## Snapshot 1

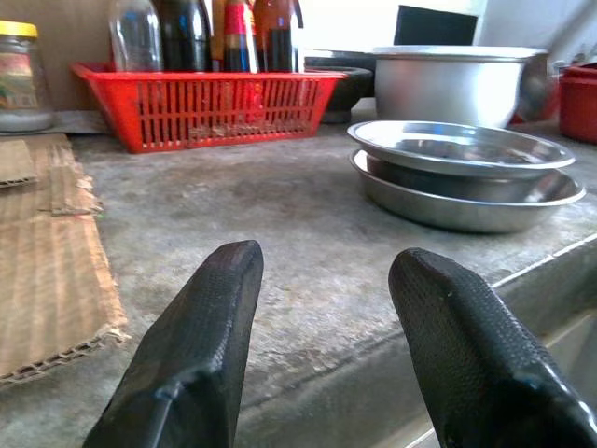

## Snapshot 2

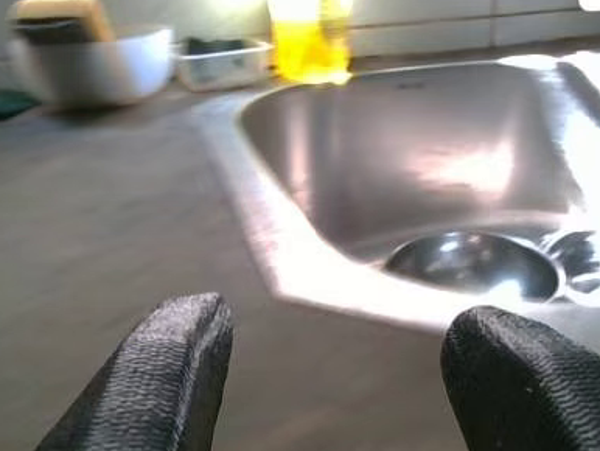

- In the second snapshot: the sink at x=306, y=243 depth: 27 cm
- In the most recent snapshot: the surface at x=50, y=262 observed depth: 27 cm
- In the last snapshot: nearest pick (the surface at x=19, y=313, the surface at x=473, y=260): the surface at x=19, y=313
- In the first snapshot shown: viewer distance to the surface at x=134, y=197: 29 cm
